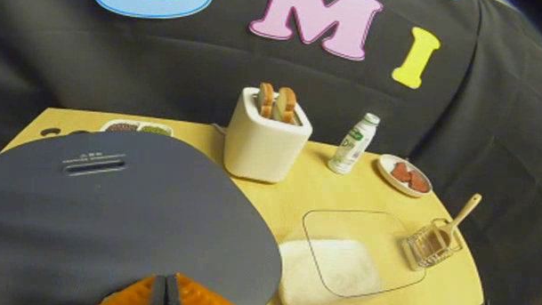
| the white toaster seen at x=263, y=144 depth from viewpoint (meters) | 0.558 |
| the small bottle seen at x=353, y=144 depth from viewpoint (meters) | 0.706 |
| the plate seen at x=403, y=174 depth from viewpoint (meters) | 0.866 |
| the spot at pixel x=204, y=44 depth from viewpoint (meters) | 0.683 |
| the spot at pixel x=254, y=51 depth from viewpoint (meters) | 0.738 |
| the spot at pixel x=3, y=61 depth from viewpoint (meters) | 0.478 |
